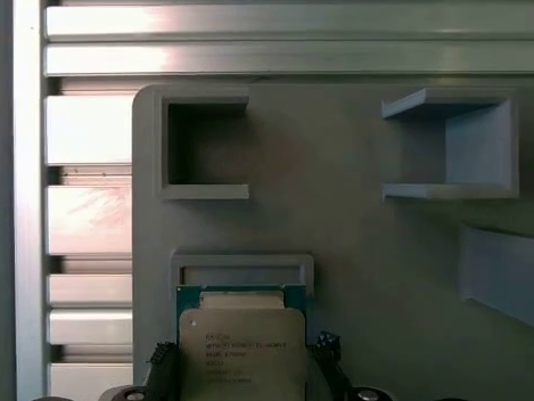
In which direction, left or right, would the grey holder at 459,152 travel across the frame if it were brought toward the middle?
left
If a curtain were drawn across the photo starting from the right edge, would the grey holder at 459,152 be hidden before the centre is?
yes
